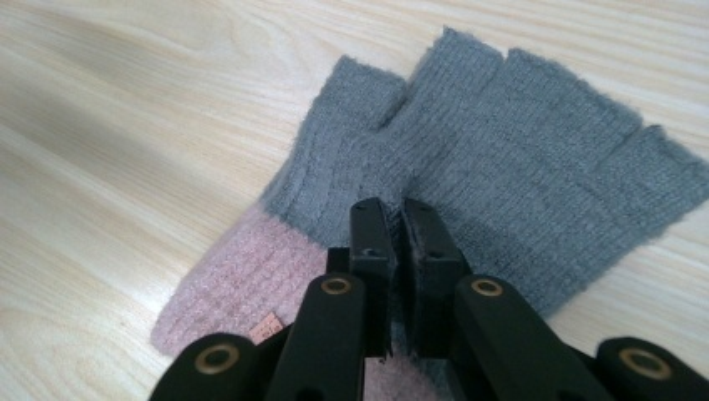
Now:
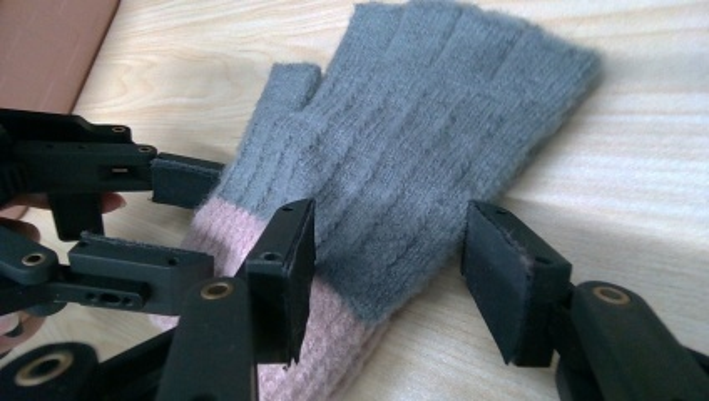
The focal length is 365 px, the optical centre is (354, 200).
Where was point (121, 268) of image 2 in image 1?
moved
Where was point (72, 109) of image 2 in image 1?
out of view
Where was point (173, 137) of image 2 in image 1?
[142, 82]
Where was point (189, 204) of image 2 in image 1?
moved
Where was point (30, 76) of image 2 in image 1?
out of view
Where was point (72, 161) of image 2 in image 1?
moved
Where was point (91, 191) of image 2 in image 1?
moved
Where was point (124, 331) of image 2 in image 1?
[50, 299]
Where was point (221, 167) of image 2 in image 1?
moved
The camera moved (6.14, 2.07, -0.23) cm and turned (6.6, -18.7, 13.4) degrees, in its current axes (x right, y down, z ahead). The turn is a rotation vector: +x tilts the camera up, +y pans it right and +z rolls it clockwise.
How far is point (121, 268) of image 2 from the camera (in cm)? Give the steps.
Match in image 1: it moved, so can't triangulate
Estimated depth ≈ 11.1 cm
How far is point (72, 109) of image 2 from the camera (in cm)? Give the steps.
Match in image 1: out of view, so can't triangulate
Estimated depth ≈ 33.4 cm
